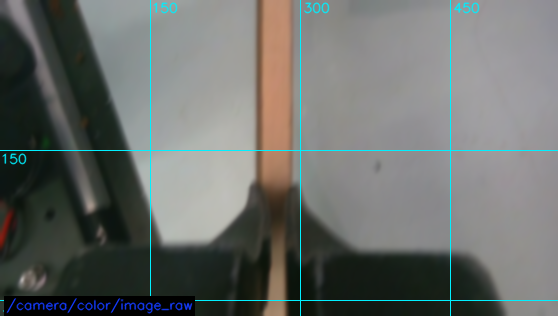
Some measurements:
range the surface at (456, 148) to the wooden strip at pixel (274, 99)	7.4 in
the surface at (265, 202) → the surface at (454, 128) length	7.8 in
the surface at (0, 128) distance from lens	6.9 in
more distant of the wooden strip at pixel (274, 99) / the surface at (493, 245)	The surface at (493, 245)
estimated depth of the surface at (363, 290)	1.2 in
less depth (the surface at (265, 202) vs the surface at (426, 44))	The surface at (265, 202)
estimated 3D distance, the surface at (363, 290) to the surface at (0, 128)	9.3 in
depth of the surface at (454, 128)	9.3 in
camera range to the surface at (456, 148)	9.3 in
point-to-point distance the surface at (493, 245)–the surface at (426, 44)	7.0 in
